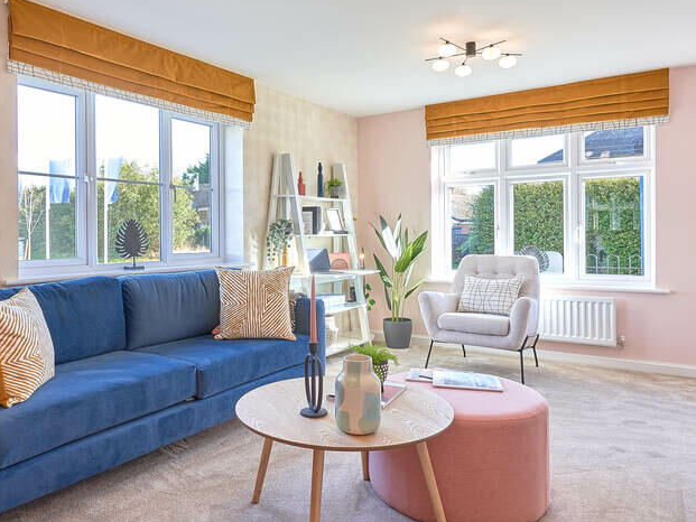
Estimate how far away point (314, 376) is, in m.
1.88
